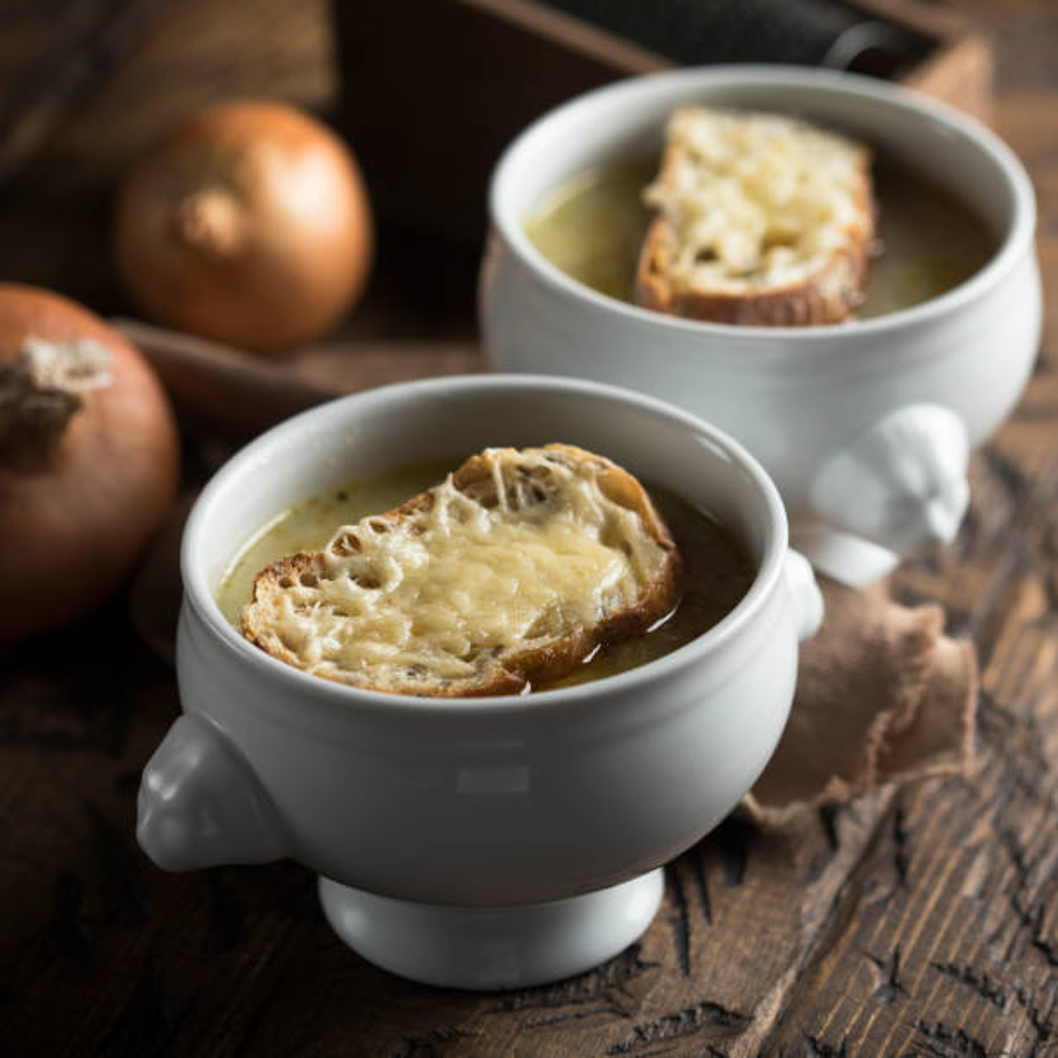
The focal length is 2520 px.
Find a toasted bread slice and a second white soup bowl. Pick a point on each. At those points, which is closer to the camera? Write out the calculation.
Toasted bread slice: pixel (474, 579), depth ≈ 54.1 cm
Second white soup bowl: pixel (792, 382), depth ≈ 61.4 cm
Depths: 54.1 < 61.4
Answer: toasted bread slice
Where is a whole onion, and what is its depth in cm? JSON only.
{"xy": [246, 227], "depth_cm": 77.8}
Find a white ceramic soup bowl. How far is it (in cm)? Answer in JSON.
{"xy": [495, 770], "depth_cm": 49.8}
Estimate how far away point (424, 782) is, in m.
0.500
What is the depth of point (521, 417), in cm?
59.1
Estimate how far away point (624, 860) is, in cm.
51.8
